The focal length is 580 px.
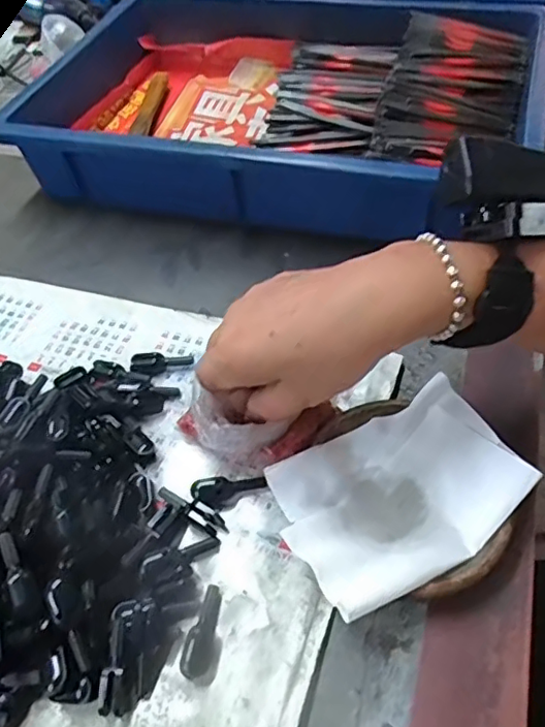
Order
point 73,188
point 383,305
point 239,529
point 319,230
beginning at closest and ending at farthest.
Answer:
point 383,305, point 239,529, point 319,230, point 73,188

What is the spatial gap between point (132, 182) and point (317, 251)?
165 millimetres

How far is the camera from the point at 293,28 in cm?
64.9

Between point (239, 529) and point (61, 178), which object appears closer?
point (239, 529)

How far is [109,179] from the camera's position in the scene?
493 millimetres

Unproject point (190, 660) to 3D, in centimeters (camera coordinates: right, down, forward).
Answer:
(-3.9, 14.3, 27.9)

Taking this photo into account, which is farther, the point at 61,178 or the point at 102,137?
the point at 61,178

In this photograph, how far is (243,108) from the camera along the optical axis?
24.13 inches

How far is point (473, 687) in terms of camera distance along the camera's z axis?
0.265 m

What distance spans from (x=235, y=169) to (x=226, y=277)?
8.2 cm

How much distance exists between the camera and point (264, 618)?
0.967 feet

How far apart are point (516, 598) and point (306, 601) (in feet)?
0.347

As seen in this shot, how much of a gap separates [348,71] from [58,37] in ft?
1.088

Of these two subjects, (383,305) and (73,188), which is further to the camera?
(73,188)

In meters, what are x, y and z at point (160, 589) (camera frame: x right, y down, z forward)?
(-0.058, 0.117, 0.301)

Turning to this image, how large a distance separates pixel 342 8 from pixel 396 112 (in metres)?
0.241

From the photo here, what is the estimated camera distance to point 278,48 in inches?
24.85

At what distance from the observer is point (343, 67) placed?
1.872ft

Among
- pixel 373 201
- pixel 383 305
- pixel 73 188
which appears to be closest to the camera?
pixel 383 305

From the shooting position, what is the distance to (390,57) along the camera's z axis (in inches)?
21.80

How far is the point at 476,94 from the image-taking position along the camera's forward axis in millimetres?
468

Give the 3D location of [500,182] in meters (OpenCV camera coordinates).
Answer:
(0.106, -0.084, 0.269)

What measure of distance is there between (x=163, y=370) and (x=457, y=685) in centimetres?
25.6
